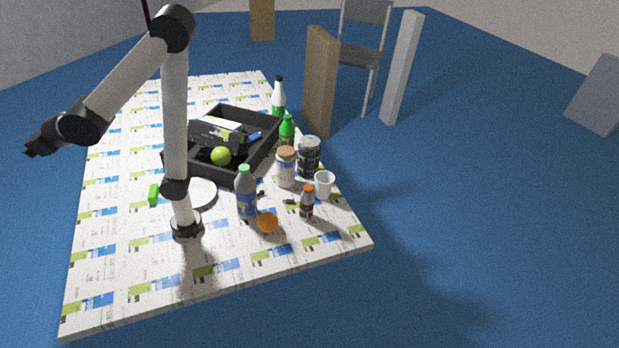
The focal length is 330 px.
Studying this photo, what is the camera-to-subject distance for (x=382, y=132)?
8.882 ft

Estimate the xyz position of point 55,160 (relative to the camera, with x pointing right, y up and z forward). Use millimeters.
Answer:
(-1666, 88, 2152)

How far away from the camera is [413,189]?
219.1cm

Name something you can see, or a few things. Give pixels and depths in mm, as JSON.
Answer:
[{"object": "bottle", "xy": [246, 193], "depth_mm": 953}, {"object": "jar", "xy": [308, 156], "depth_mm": 1120}, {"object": "cup", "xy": [323, 188], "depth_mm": 1071}]

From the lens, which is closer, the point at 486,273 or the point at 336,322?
the point at 336,322

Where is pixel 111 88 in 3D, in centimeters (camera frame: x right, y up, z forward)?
(-35.7, 15.4, 59.1)

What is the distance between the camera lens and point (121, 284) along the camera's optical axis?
83.3 cm

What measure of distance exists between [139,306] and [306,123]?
2091 mm

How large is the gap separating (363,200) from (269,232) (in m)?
1.195

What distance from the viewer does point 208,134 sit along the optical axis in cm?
115.4

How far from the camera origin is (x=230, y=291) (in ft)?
2.828

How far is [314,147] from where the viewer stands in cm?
110.4

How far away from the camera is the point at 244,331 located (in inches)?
55.43

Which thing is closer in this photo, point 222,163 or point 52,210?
point 222,163

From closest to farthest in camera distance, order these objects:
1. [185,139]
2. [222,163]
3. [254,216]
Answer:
[185,139]
[254,216]
[222,163]

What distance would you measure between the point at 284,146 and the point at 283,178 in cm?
10.8

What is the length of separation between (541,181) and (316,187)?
6.824ft

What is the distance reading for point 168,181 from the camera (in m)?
0.817
